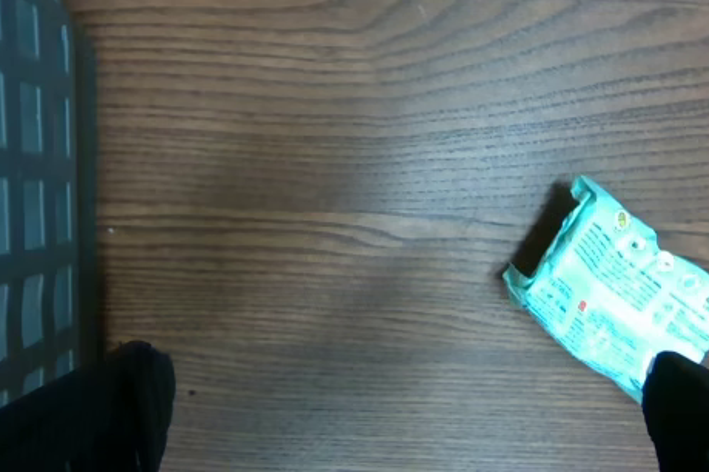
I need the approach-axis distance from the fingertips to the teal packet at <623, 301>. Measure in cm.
The teal packet at <623, 301> lies ahead of the gripper tips, along the gripper axis, by 13.2 cm.
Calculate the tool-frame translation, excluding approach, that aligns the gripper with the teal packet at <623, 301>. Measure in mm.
To line the gripper up with the teal packet at <623, 301> in its own frame, it should move 111 mm right and 86 mm down.
